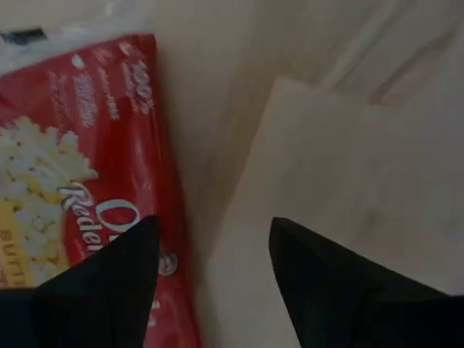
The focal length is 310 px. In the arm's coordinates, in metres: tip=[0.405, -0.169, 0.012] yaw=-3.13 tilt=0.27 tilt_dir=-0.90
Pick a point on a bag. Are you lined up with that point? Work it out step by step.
Bag: at (53, 164)
Going straight down, the gripper lands at: (221, 219)
Offset right in the image ≈ -0.061 m
Offset up in the image ≈ 0.023 m
Image right, in the arm's axes = (cos(yaw), sin(yaw)) = (cos(-3.13), sin(-3.13)) = (-1.000, -0.012)
Image up, in the arm's axes = (-sin(yaw), cos(yaw)) = (0.012, -1.000)
Move = offset right × image right + offset up × image up = -0.061 × (-1.000, -0.012) + 0.023 × (0.012, -1.000) = (0.061, -0.022) m
Goal = tip + move = (0.405, -0.169) + (0.061, -0.022) = (0.466, -0.191) m
Length of the move = √(0.061² + (-0.022)²) = 0.065 m
Lined up (within 0.02 m)? 0.065 ≥ 0.02, so no
